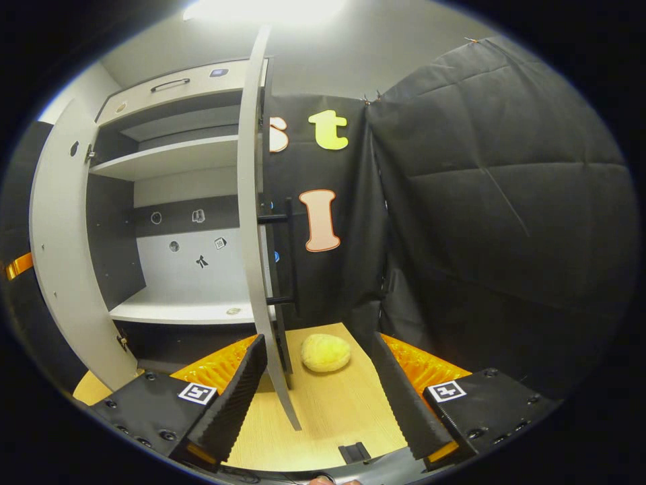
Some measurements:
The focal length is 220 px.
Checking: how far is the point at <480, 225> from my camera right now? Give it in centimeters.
49.7 centimeters

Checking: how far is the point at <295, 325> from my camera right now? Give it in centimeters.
98.8 centimeters

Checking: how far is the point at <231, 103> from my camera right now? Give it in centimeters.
38.8 centimeters

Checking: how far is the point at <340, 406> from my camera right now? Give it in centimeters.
46.4 centimeters

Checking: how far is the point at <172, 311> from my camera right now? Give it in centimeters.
44.5 centimeters

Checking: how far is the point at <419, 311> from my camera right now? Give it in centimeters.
87.4 centimeters

